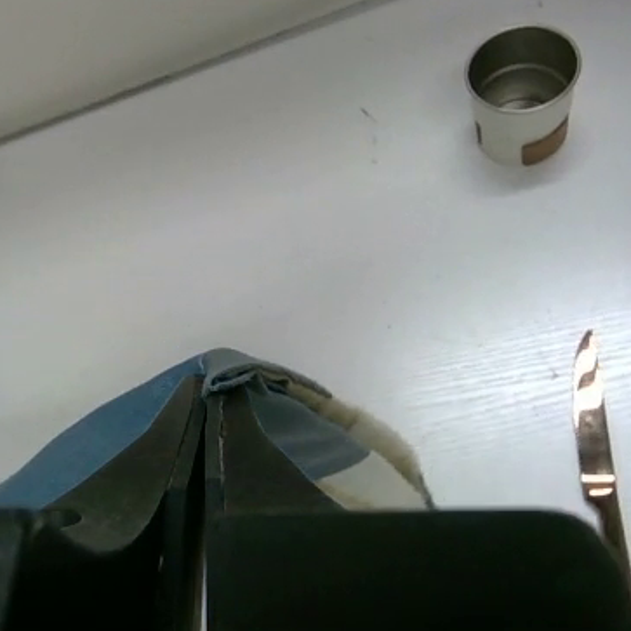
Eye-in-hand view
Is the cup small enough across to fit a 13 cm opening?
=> Yes.
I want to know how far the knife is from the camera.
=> 45.6 cm.
